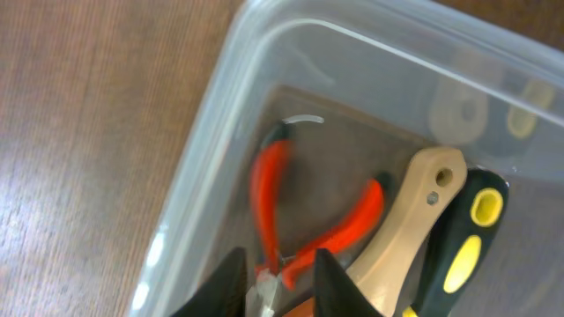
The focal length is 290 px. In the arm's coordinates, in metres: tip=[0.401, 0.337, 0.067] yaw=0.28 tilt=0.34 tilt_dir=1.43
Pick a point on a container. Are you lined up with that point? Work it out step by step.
Container: pixel (402, 53)
Going straight down, the gripper lands at: (262, 204)
Gap right in the image ~ 0.082 m
Gap up in the image ~ 0.086 m
Image right, in the arm's axes = (cos(yaw), sin(yaw)) = (cos(0.28), sin(0.28)) = (0.961, 0.276)
Image up, in the arm's axes = (-sin(yaw), cos(yaw)) = (-0.276, 0.961)
Move = gap right * image right + gap up * image up = 0.082 * (0.961, 0.276) + 0.086 * (-0.276, 0.961) = (0.055, 0.105) m
Target = tip + move = (0.401, 0.337) + (0.055, 0.105) = (0.456, 0.442) m
Length of the move = sqrt(0.055**2 + 0.105**2) = 0.119 m
Lined up (within 0.02 m)? 0.119 >= 0.02, so no
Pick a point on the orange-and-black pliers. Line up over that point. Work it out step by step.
Orange-and-black pliers: pixel (345, 233)
Going straight down, the gripper lands at: (262, 204)
Gap right in the image ~ 0.047 m
Gap up in the image ~ -0.017 m
Image right, in the arm's axes = (cos(yaw), sin(yaw)) = (cos(0.28), sin(0.28)) = (0.961, 0.276)
Image up, in the arm's axes = (-sin(yaw), cos(yaw)) = (-0.276, 0.961)
Move = gap right * image right + gap up * image up = 0.047 * (0.961, 0.276) + (-0.017) * (-0.276, 0.961) = (0.050, -0.003) m
Target = tip + move = (0.401, 0.337) + (0.050, -0.003) = (0.451, 0.334) m
Length of the move = sqrt(0.050**2 + (-0.003)**2) = 0.050 m
Lined up before the move (within 0.02 m)? 0.050 >= 0.02, so no
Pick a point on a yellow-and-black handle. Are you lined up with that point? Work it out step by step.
Yellow-and-black handle: pixel (464, 229)
Going straight down, the gripper lands at: (262, 204)
Gap right in the image ~ 0.109 m
Gap up in the image ~ -0.012 m
Image right, in the arm's axes = (cos(yaw), sin(yaw)) = (cos(0.28), sin(0.28)) = (0.961, 0.276)
Image up, in the arm's axes = (-sin(yaw), cos(yaw)) = (-0.276, 0.961)
Move = gap right * image right + gap up * image up = 0.109 * (0.961, 0.276) + (-0.012) * (-0.276, 0.961) = (0.108, 0.019) m
Target = tip + move = (0.401, 0.337) + (0.108, 0.019) = (0.509, 0.356) m
Length of the move = sqrt(0.108**2 + 0.019**2) = 0.110 m
Lined up (within 0.02 m)? 0.110 >= 0.02, so no
